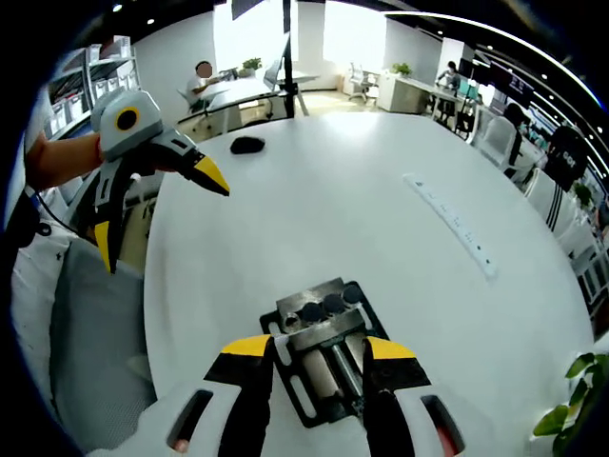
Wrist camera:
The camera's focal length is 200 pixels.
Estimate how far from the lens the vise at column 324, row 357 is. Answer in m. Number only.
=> 0.188
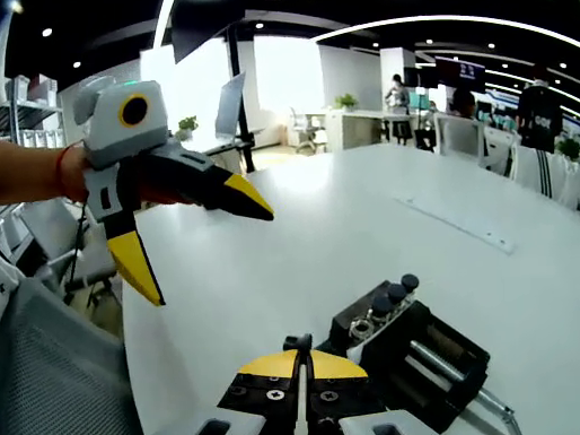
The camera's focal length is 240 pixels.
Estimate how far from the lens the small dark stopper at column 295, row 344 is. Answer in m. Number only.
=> 0.117
